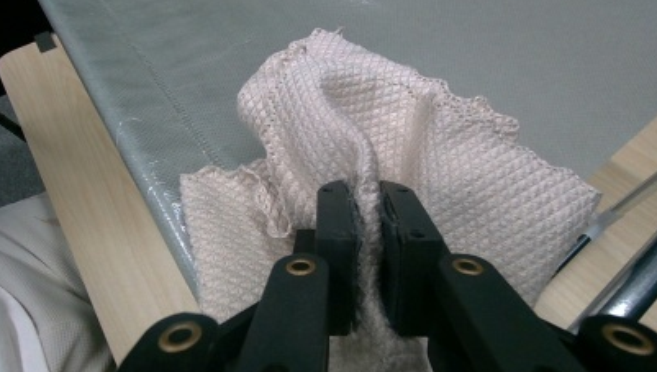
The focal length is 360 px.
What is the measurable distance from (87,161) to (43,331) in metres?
0.17

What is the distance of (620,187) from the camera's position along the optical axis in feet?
1.06

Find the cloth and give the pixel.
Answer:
[443, 145]

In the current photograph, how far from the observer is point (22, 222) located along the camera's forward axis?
395mm

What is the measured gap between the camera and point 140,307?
291 millimetres

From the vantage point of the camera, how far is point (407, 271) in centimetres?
8.3

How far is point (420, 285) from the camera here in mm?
84

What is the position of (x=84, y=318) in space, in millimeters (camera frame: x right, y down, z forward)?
(-234, 127, 339)

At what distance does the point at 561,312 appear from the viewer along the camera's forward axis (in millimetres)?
270

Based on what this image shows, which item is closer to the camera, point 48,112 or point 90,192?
point 90,192

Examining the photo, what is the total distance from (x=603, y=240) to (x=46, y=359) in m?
0.48

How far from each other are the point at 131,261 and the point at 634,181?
464 millimetres

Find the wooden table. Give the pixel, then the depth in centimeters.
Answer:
[72,154], 38.2 centimeters

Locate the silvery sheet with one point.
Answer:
(507, 40)

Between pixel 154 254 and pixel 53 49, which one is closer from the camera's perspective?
pixel 154 254

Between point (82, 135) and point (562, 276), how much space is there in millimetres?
495

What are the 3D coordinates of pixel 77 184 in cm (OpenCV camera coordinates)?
(-25.5, -0.2, 36.1)

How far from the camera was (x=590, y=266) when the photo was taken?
28.8cm

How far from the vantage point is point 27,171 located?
1169 millimetres

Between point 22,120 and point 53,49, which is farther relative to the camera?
point 53,49
